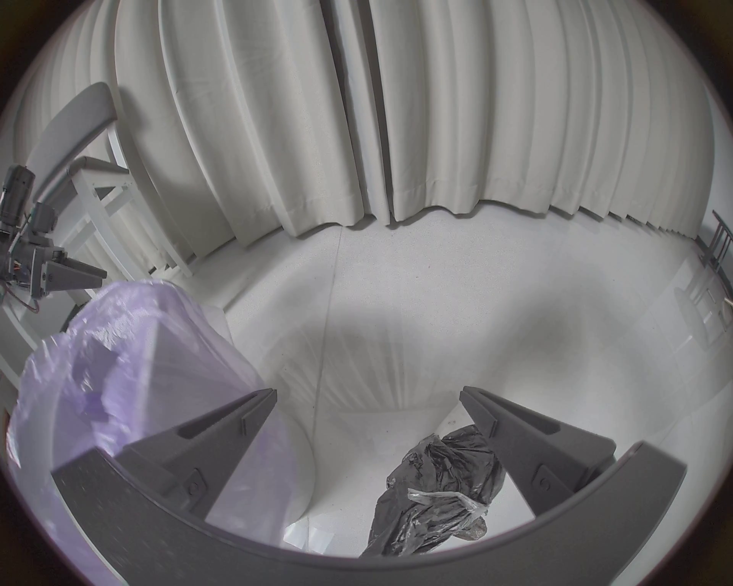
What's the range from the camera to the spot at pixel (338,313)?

36.6 cm

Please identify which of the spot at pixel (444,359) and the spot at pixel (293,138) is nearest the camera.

The spot at pixel (444,359)

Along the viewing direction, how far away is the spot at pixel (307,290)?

42.4 cm

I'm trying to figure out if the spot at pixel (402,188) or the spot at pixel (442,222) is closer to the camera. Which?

The spot at pixel (402,188)

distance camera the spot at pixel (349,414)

24.3 cm

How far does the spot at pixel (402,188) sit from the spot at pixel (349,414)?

49.6 cm

